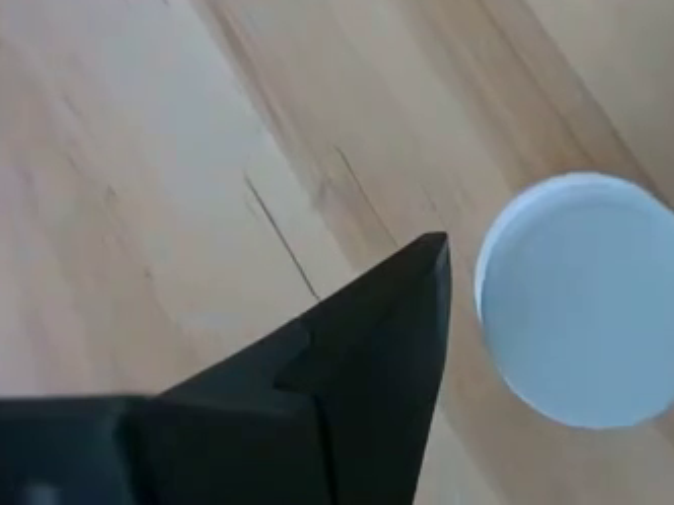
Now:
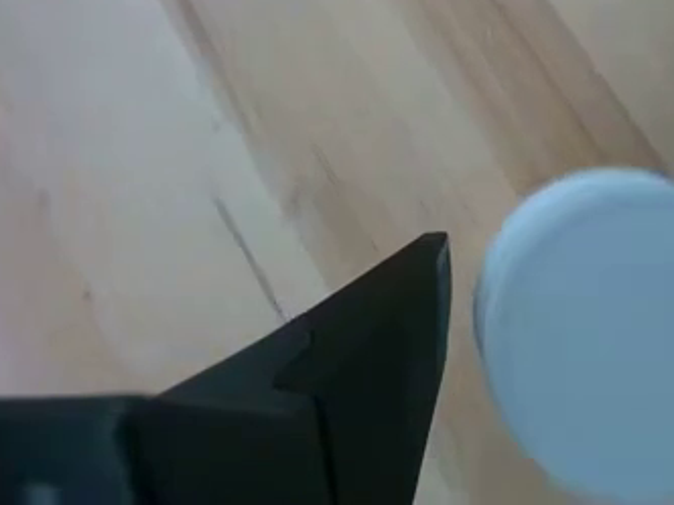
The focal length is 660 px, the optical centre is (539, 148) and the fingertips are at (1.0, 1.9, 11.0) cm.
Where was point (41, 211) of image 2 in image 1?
[105, 203]
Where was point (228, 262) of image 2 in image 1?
[267, 248]
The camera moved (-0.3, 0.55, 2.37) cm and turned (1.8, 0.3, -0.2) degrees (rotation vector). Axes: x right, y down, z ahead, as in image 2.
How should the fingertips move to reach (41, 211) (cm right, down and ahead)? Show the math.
In image 1: (105, 203)
Lens distortion: small
With the camera's turn undone = (105, 203) rotated by (-1.8, -0.3, 0.2) degrees = (98, 223)
Disparity in x = 98 - 41 = 57 px
Pixels from centre = 98 - 539 = -441 px
Depth = (focal length * move right - pixels from centre * move ahead) / disparity = (660 * (-0.3) - (-441) * 2.37) / 57 = (-198 - (-1045.17)) / 57 = 847.17 / 57 = 14.9 cm
Right of the camera ~ -11.4 cm
Down from the camera ~ 1.5 cm
From the fingertips = (right, down, depth) - fingertips = (-11.4, 1.5, 14.9) - (1.0, 1.9, 11.0) = (-12.4, -0.4, 3.9) cm
Between the fingers? no
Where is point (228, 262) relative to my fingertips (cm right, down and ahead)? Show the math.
In image 1: (267, 248)
Lens distortion: small
With the camera's turn undone = (267, 248) rotated by (-1.8, -0.3, 0.2) degrees = (261, 269)
Disparity in x = 261 - 228 = 33 px
Pixels from centre = 261 - 539 = -278 px
Depth = (focal length * move right - pixels from centre * move ahead) / disparity = (660 * (-0.3) - (-278) * 2.37) / 33 = (-198 - (-658.86)) / 33 = 460.86 / 33 = 14.0 cm
Right of the camera = (x - centre x) * depth / focal length = (228 - 539) * 14.0 / 660 = -6.6 cm
Down from the camera = (y - centre y) * depth / focal length = (262 - 148) * 14.0 / 660 = 2.4 cm
From the fingertips = (right, down, depth) - fingertips = (-6.6, 2.4, 14.0) - (1.0, 1.9, 11.0) = (-7.6, 0.5, 3.0) cm
Between the fingers? no
